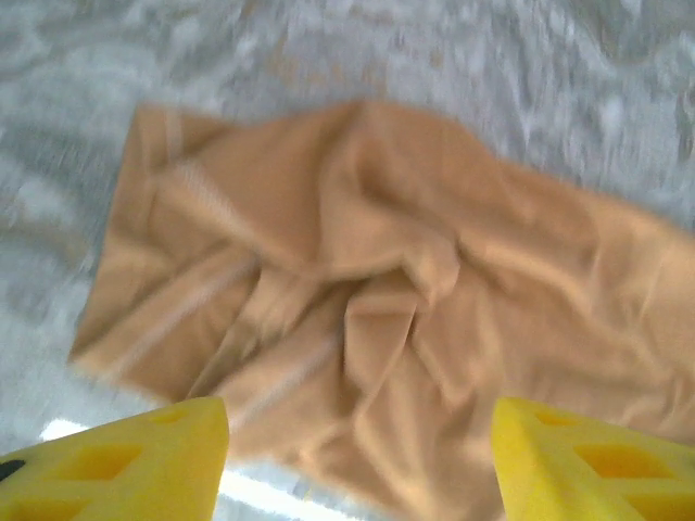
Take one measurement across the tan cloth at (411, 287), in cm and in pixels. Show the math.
Real size ~ 19.5 cm
Opposite edges: (343, 485), (466, 130)
Size in pixels = sqrt((466 - 343)**2 + (485 - 130)**2) = 376 px
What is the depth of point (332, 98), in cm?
20.1
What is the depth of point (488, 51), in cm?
21.7
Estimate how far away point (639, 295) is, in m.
0.256
